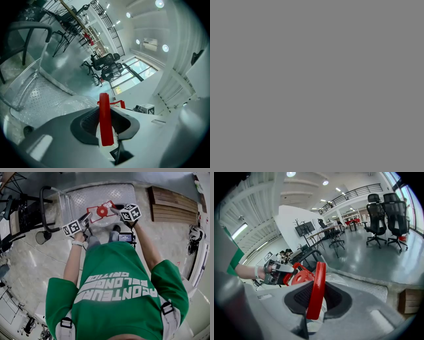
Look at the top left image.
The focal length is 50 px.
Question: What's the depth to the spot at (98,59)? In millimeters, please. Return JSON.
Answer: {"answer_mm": 1432}

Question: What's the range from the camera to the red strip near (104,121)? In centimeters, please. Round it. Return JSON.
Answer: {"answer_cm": 8}

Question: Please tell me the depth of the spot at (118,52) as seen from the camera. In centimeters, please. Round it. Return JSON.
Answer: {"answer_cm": 559}

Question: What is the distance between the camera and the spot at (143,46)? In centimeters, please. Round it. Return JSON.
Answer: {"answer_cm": 356}

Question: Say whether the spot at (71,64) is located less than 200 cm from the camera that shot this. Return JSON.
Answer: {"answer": true}

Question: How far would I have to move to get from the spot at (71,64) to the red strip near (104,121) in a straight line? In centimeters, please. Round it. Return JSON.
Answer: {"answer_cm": 136}

